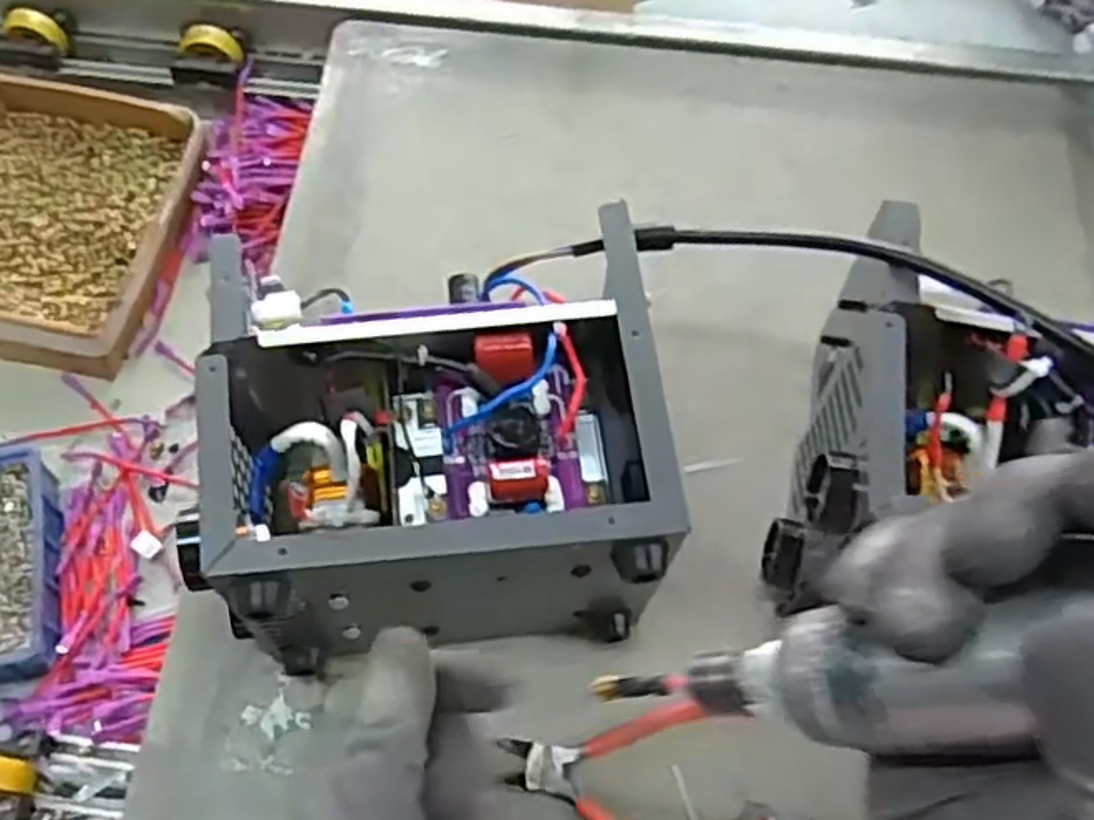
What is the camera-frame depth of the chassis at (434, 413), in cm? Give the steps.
Edge pixels: (182, 530), (690, 530)
True span across the line of sight ≈ 26.5 cm
Apparent span = 690 - 182 = 508 px
Focal length ≈ 940 px
Distance from the camera = focal length * true span / apparent span = 940 * 26.5 / 508 = 49.0 cm
